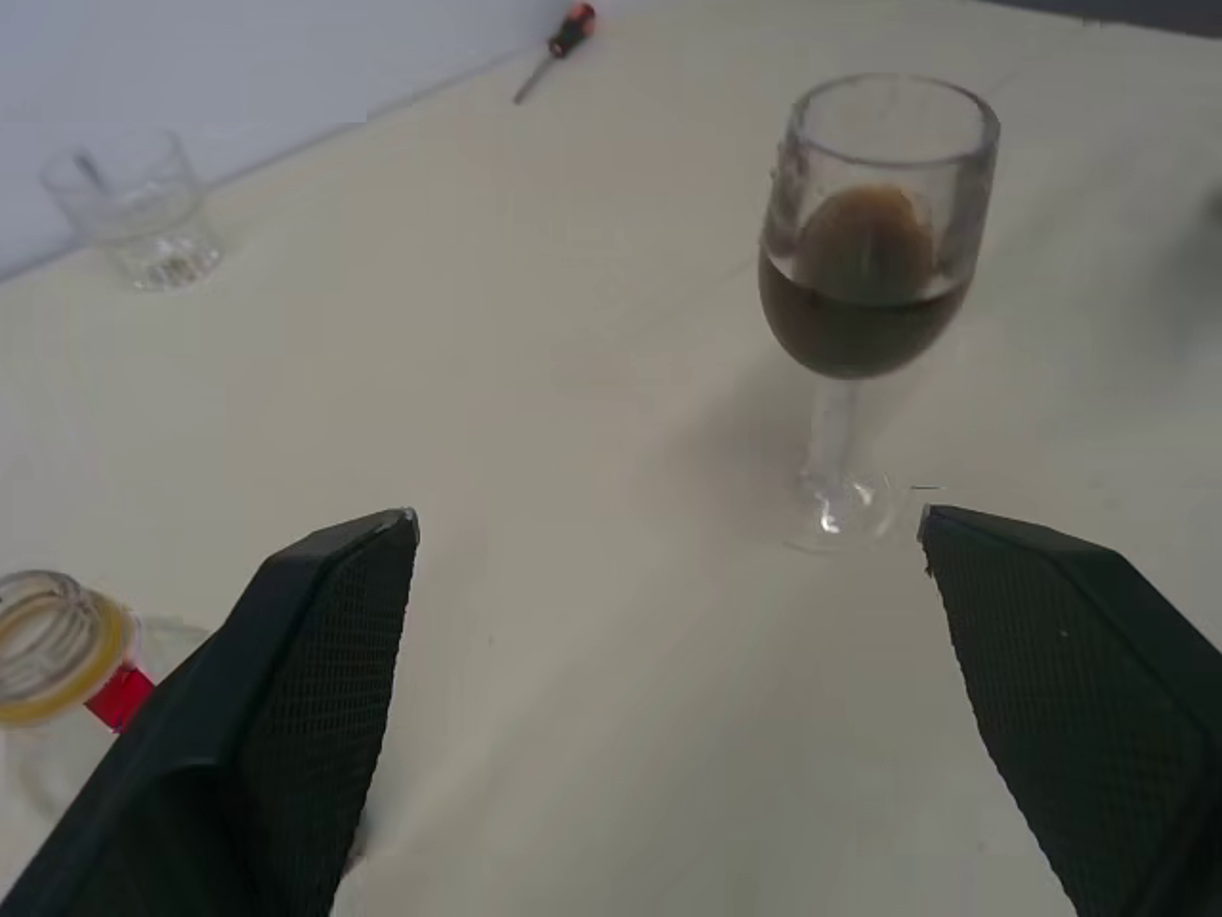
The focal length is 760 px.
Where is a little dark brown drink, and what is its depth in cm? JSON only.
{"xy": [860, 314], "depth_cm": 23.4}
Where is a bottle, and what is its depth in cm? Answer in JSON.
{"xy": [83, 660], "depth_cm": 17.4}
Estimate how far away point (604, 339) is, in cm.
42.0
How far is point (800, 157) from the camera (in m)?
0.220
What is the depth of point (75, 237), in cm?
52.6
